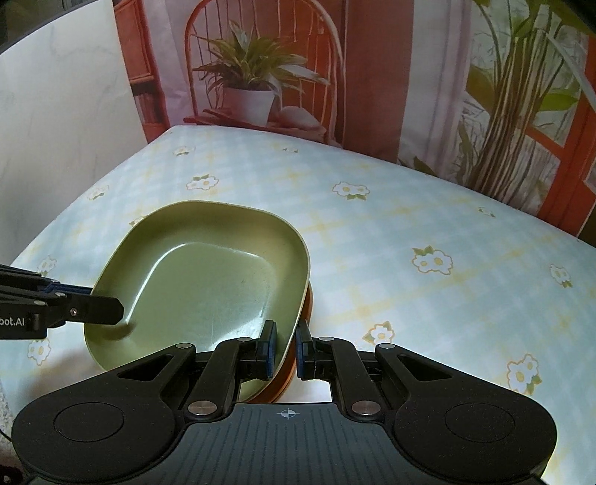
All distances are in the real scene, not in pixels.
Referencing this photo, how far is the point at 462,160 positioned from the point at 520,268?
229 millimetres

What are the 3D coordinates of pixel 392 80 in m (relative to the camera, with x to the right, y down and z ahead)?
(0.174, -0.294, 0.361)

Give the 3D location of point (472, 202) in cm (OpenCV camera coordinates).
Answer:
(26.3, -8.2, 32.4)

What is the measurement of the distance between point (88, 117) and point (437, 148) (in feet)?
3.619

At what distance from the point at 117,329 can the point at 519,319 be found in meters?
0.352

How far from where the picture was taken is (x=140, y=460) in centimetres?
3.6

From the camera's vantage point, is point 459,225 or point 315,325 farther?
point 459,225

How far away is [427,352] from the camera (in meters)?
0.196

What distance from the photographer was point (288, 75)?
1.480ft

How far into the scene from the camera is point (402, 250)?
10.63 inches

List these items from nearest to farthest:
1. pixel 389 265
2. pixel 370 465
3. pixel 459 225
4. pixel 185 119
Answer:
pixel 370 465, pixel 389 265, pixel 459 225, pixel 185 119

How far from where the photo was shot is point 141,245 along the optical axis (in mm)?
202

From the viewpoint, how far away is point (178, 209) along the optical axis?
0.693 feet

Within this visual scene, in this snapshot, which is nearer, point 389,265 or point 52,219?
point 389,265

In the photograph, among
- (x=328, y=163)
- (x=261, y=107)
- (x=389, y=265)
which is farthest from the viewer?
(x=261, y=107)

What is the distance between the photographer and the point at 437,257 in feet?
0.855

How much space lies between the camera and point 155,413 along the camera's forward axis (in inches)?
2.00

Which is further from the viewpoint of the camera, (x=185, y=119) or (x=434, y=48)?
(x=185, y=119)

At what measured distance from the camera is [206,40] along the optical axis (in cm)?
46.4

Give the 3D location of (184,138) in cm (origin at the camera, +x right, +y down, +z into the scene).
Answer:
(-20.4, -24.7, 50.4)

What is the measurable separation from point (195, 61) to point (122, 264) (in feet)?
1.947

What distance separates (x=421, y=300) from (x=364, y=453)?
214 mm

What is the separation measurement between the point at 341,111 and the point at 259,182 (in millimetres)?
238
